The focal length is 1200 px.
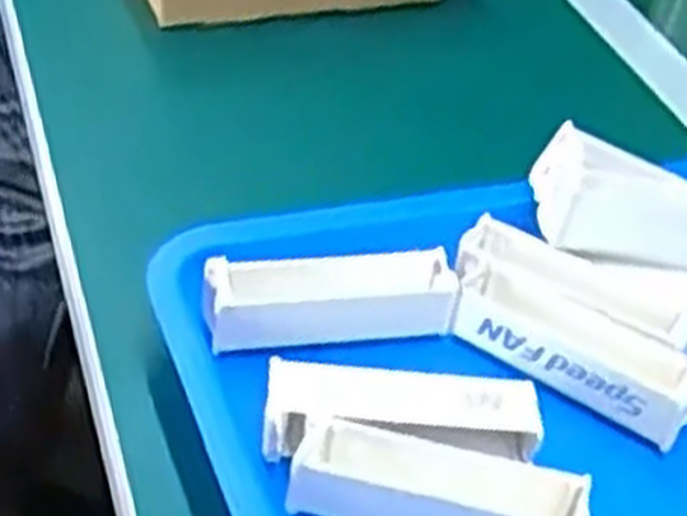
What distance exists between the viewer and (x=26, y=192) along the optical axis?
105.0cm

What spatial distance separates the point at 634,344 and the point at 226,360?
0.165m

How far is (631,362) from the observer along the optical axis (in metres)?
0.486

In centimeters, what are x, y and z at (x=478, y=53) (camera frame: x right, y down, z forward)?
(8.7, -13.2, 78.6)

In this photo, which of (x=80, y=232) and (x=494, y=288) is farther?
(x=80, y=232)

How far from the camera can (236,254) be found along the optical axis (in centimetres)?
49.6

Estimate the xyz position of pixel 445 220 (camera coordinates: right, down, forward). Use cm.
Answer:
(4.5, -1.7, 53.8)

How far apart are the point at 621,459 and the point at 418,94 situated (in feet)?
1.190

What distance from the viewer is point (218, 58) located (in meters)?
0.756

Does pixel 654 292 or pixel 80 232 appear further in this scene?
pixel 80 232

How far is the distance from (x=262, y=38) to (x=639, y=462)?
38.5 cm

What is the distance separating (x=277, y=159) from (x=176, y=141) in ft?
0.225

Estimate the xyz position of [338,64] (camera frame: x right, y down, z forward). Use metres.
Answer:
(-0.004, -0.124, 0.774)

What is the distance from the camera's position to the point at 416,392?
45.1cm

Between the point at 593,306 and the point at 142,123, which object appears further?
the point at 142,123

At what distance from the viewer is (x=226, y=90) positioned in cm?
77.0

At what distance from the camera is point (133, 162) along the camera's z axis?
0.801m

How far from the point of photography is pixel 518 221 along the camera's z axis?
1.811ft

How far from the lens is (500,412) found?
1.486 ft

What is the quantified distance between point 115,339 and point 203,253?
1.121 feet

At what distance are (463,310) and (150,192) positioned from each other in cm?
35.1
